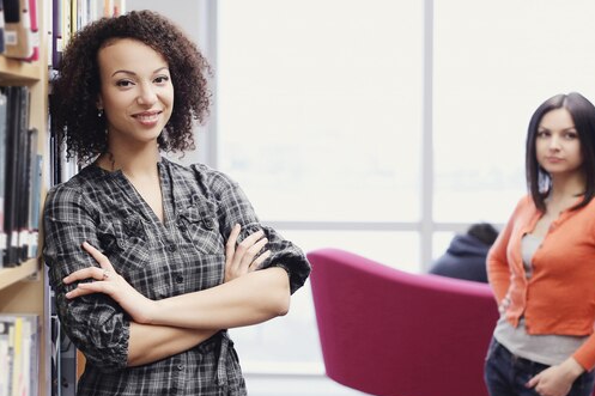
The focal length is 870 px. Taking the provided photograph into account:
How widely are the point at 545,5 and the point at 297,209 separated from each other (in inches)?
74.0

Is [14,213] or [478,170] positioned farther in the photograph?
[478,170]

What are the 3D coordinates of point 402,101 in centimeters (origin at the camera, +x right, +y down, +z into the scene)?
(63, -58, 526)

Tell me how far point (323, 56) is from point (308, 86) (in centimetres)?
20

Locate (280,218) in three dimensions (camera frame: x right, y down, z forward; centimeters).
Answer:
(-10, 12, 528)

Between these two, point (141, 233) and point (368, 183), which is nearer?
point (141, 233)

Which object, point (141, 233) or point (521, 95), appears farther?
point (521, 95)

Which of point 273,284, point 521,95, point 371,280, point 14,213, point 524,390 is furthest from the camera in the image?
point 521,95

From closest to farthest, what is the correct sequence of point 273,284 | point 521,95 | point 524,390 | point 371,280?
point 273,284 < point 524,390 < point 371,280 < point 521,95

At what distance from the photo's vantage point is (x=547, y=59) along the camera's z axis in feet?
16.9

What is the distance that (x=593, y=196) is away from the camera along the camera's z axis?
2416 mm

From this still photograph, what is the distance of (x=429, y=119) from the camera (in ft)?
17.1

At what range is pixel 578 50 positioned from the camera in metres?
5.13

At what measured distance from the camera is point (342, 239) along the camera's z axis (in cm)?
528

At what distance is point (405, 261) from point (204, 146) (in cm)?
139

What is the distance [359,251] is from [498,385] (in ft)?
9.28

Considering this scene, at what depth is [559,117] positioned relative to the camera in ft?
8.13

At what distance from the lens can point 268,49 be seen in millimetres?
5294

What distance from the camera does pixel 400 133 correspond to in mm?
5278

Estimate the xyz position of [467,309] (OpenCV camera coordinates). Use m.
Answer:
(0.67, 0.44, 3.44)

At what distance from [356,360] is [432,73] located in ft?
7.23

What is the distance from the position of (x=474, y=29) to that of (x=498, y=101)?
1.46 ft

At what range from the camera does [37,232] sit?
5.30 ft
